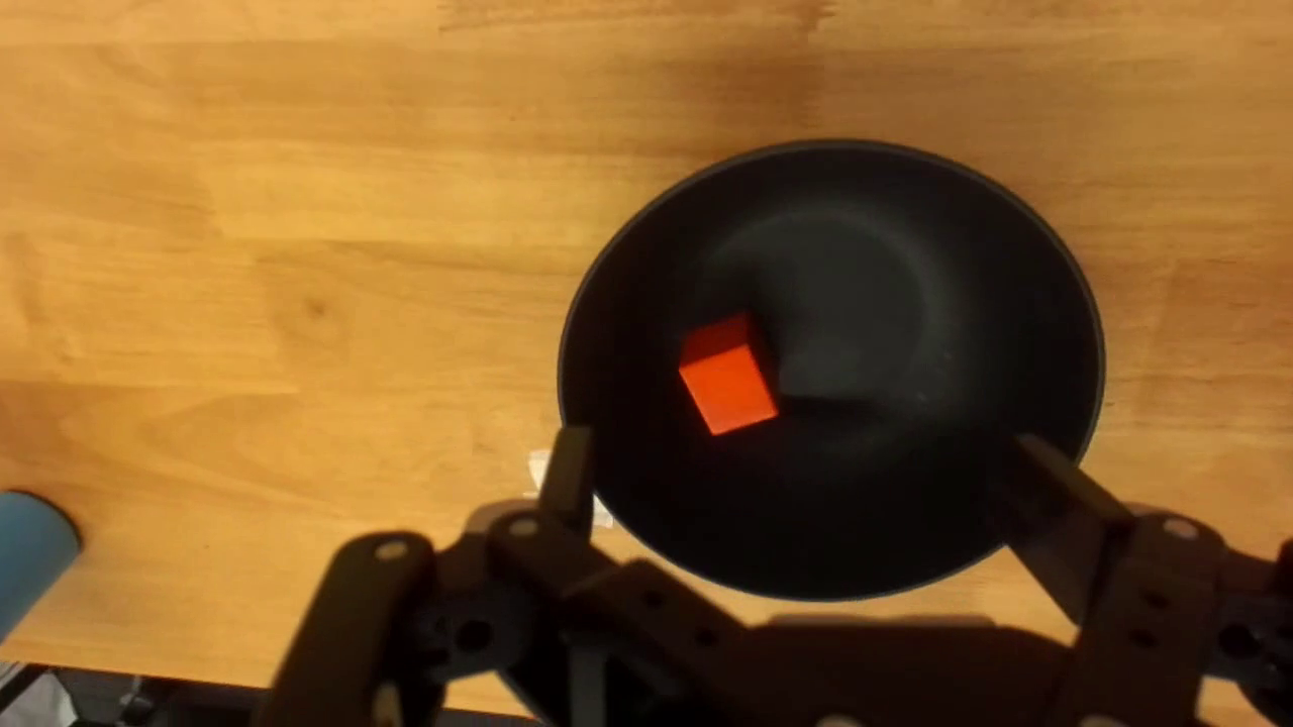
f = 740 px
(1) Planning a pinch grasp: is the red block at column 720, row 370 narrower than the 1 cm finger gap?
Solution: Nope.
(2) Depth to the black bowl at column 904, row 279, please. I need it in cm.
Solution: 27.8 cm.
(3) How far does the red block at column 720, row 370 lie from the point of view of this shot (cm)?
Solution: 27.0 cm.
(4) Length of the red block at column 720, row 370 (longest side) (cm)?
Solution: 4.2 cm.
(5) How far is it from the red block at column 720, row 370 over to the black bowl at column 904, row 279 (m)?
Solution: 0.078 m.
